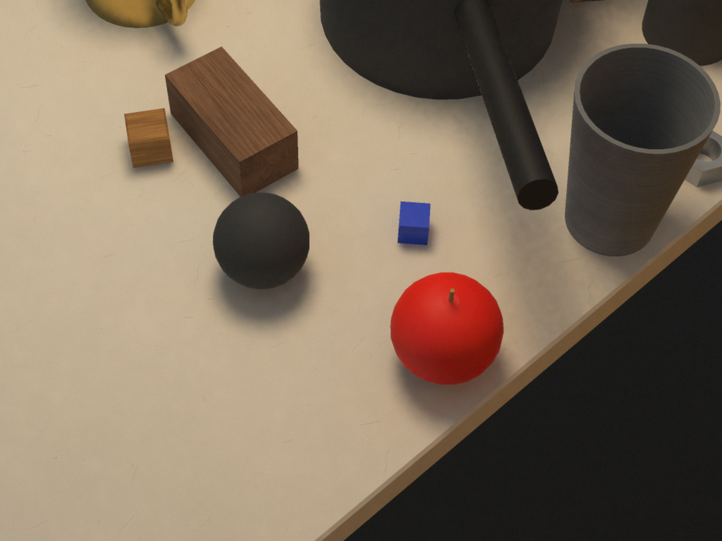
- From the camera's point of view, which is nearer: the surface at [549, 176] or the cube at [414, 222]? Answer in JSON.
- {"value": "surface at [549, 176]"}
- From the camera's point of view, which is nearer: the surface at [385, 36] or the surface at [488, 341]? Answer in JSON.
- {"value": "surface at [488, 341]"}
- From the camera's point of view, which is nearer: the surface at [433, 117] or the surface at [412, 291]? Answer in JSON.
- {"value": "surface at [412, 291]"}
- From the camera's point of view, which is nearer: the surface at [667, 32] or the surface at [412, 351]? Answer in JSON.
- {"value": "surface at [412, 351]"}
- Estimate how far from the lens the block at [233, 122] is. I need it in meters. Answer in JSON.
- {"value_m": 0.802}
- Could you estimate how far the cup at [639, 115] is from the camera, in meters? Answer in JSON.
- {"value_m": 0.777}
